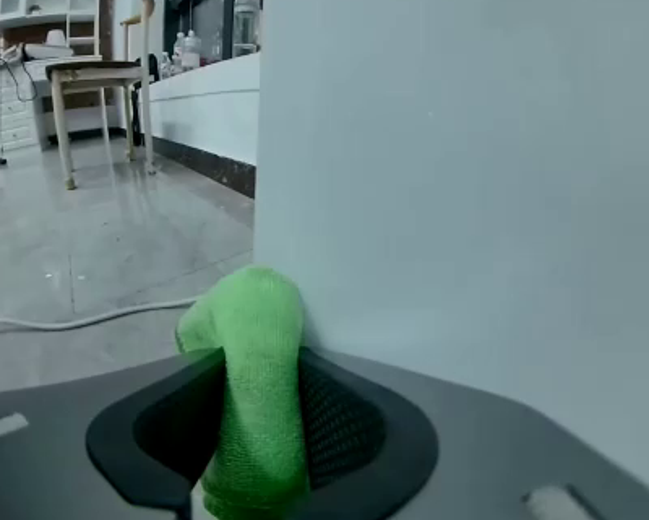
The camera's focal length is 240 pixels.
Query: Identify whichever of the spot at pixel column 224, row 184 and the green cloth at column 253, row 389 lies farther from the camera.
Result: The spot at pixel column 224, row 184
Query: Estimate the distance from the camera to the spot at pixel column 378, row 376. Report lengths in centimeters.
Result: Around 8 cm
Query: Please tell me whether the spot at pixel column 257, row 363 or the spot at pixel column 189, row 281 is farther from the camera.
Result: The spot at pixel column 189, row 281
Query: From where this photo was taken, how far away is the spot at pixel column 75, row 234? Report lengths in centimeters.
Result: Around 35 cm
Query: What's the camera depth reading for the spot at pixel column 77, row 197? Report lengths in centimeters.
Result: Around 48 cm
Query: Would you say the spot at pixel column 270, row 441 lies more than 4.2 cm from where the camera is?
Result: Yes
